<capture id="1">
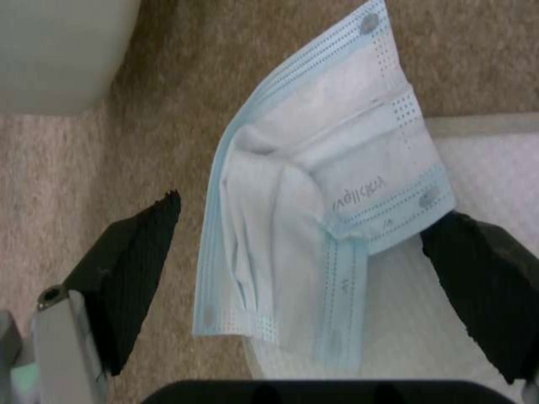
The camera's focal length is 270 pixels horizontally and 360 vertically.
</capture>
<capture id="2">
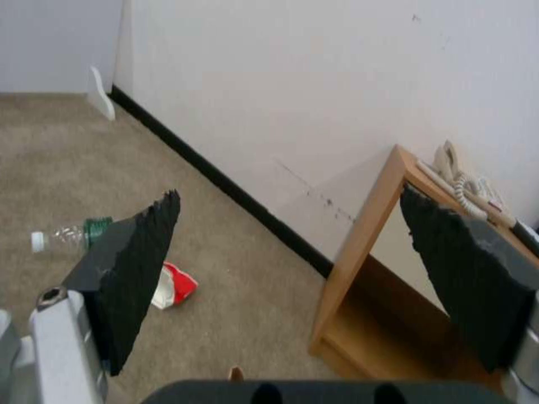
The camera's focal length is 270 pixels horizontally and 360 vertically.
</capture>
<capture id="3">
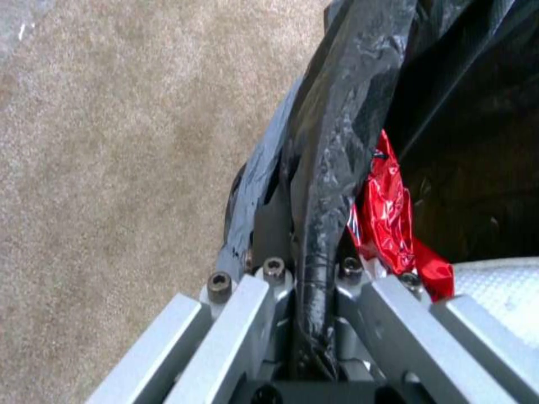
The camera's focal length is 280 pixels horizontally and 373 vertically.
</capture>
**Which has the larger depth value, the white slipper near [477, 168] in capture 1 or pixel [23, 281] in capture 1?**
Pixel [23, 281] in capture 1.

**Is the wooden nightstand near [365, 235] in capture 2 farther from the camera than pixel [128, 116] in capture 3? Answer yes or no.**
Yes.

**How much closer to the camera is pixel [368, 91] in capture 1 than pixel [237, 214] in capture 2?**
911 millimeters.

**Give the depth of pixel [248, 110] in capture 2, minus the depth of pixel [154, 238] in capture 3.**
670 millimeters.

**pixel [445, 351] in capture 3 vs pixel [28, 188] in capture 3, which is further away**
Pixel [28, 188] in capture 3.

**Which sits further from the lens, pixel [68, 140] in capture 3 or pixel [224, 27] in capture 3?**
Pixel [224, 27] in capture 3.

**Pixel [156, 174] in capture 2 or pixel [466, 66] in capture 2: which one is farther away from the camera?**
Pixel [156, 174] in capture 2.

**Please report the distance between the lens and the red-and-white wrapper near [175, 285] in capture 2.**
642 millimeters.

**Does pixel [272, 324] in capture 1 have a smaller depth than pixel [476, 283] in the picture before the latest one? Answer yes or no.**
No.

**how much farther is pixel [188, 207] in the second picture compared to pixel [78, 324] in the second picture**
866 millimeters.

